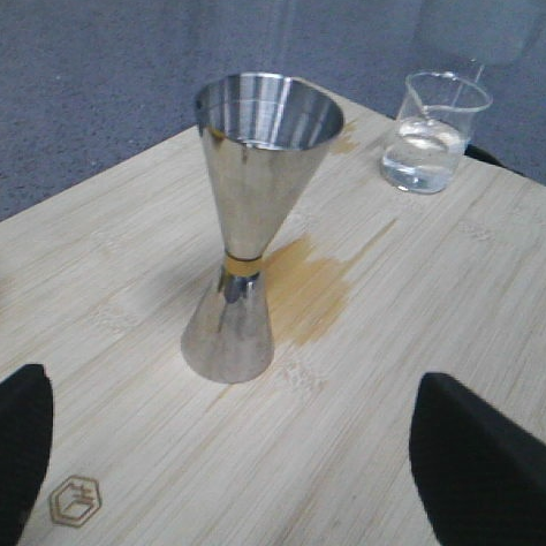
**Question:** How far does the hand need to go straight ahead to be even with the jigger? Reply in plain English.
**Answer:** About 8.1 cm, forward only.

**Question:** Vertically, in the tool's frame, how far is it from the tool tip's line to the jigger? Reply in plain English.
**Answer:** Offset is 1.3 cm up.

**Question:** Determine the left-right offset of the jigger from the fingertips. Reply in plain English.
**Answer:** Approximately 0.5 cm to the right.

